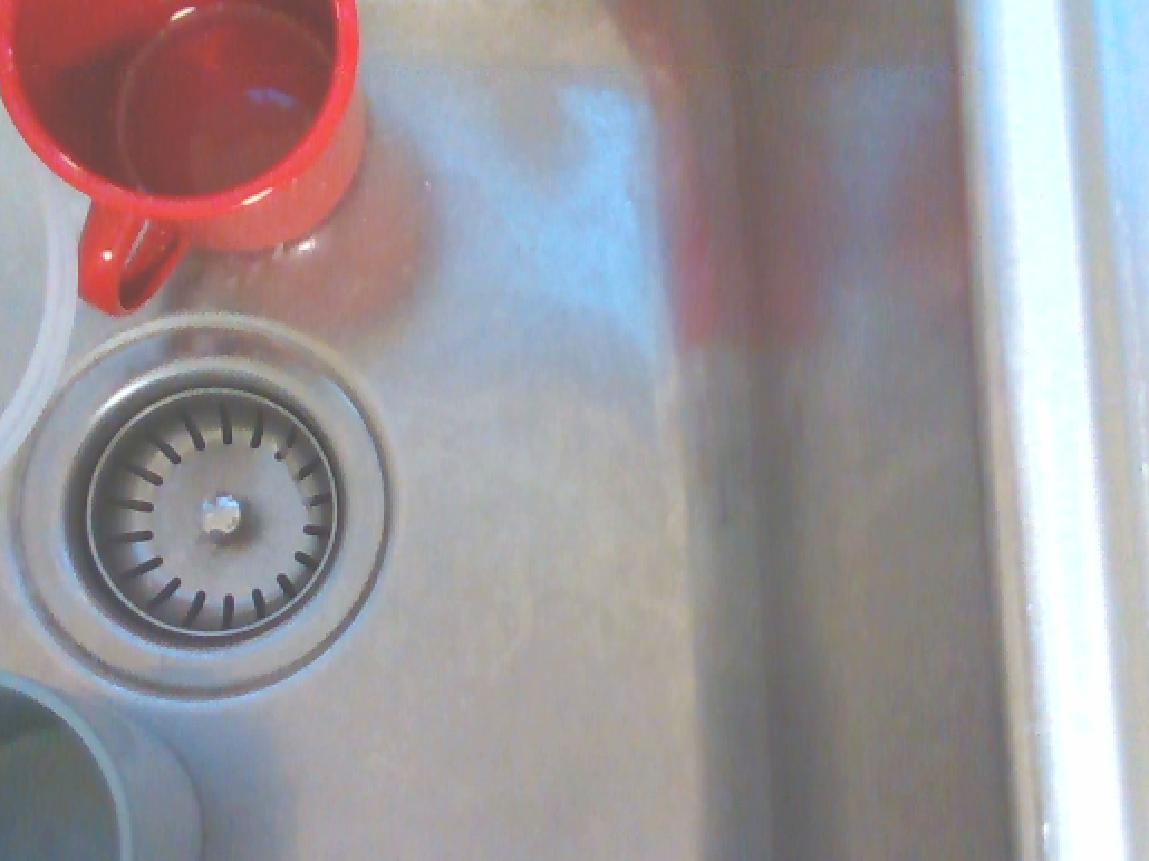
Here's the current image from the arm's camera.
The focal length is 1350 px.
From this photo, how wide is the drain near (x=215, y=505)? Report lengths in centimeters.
Somewhere near 7.7cm.
